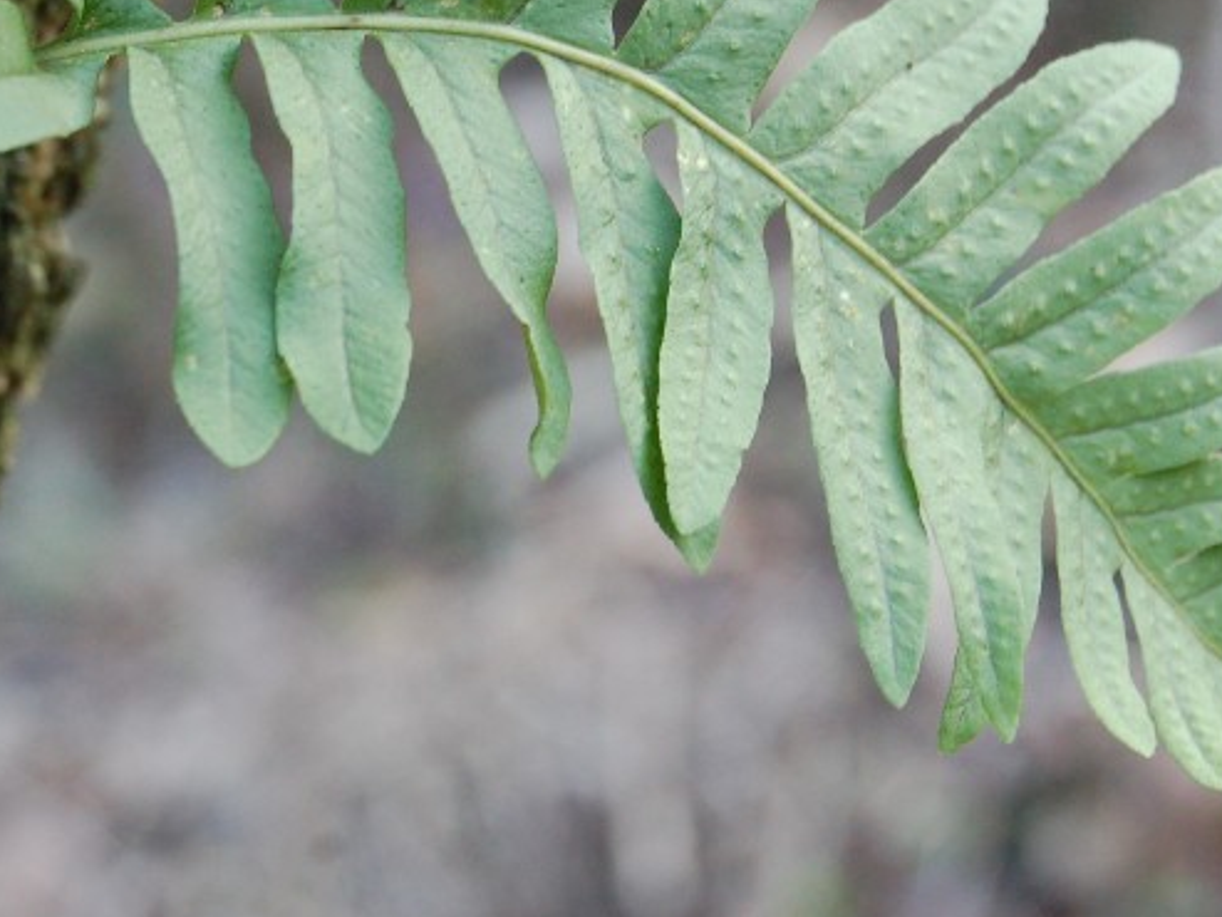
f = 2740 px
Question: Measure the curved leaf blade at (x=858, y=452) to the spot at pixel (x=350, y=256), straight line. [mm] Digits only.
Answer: 68

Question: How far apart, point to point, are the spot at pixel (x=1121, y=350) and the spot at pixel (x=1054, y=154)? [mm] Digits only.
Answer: 26

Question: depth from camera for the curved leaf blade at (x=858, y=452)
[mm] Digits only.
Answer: 323

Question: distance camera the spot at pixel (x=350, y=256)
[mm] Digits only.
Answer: 302

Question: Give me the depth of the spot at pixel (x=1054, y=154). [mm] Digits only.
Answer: 333

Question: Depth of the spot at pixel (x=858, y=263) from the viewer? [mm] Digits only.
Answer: 333

